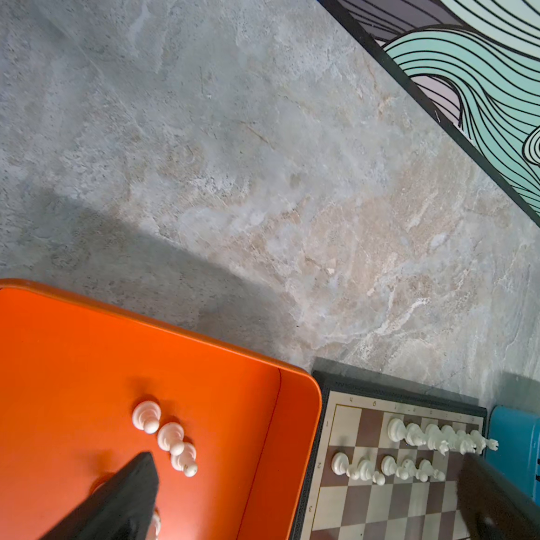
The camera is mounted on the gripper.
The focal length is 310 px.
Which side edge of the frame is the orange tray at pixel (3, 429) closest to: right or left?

left

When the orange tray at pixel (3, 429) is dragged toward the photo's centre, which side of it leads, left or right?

right

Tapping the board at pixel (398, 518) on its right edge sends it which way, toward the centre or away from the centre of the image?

toward the centre

